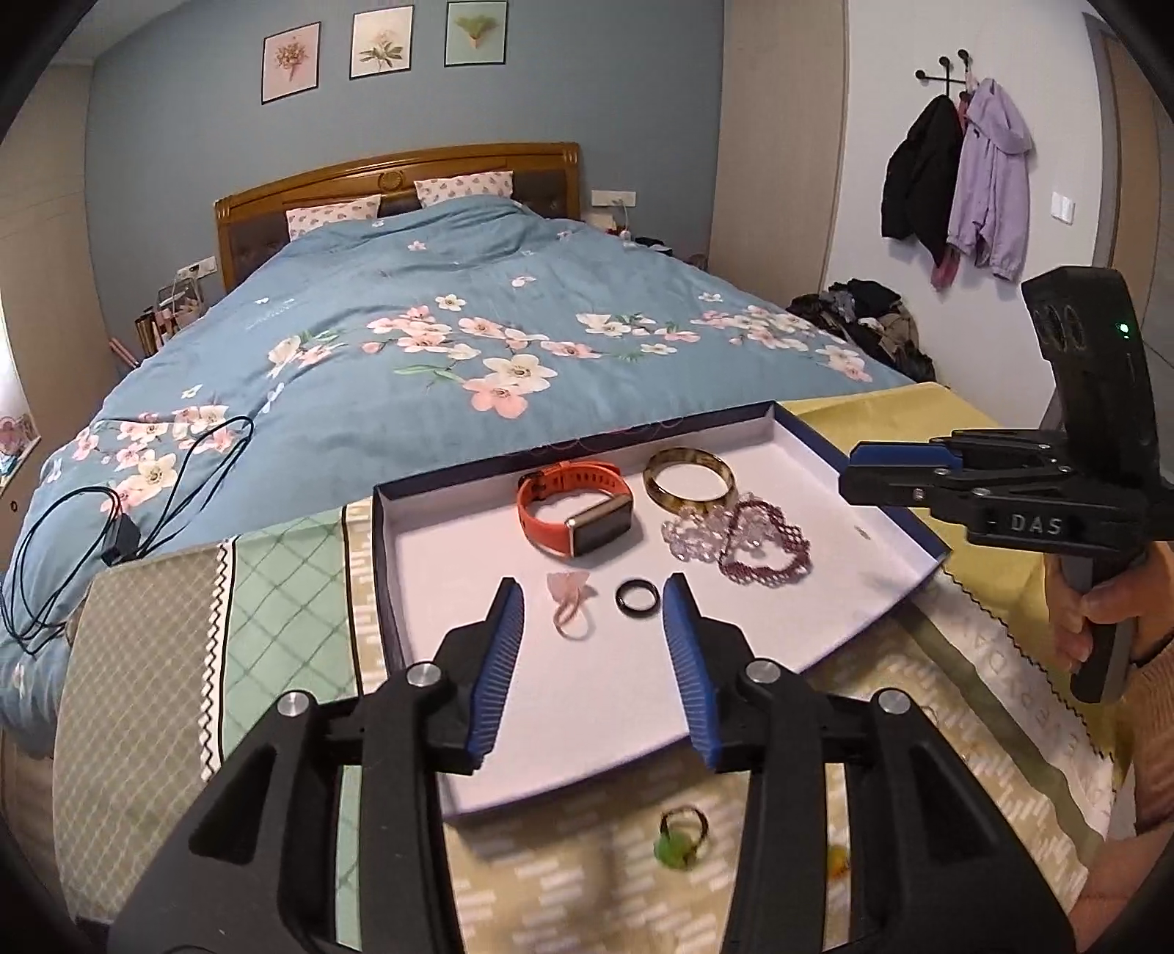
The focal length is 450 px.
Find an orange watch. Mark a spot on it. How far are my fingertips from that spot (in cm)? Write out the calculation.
Where the fingertips would meet: pixel (591, 590), depth ≈ 13.1 cm
Orange watch: pixel (605, 521), depth ≈ 24.0 cm
Forward = object depth - fingertip depth = 24.0 - 13.1 = 10.9 cm
Right of the fingertips ≈ 0.7 cm
Down from the fingertips ≈ -0.9 cm
Total distance = √(forward² + right² + down²) = √(10.9² + 0.7² + (-0.9)²) = 11.0 cm
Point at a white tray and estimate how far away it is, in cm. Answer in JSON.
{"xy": [596, 704], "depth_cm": 17.6}
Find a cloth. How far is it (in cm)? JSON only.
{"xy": [923, 166], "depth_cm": 96.3}
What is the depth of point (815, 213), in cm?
164.4
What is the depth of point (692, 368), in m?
0.626
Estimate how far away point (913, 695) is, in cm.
16.8
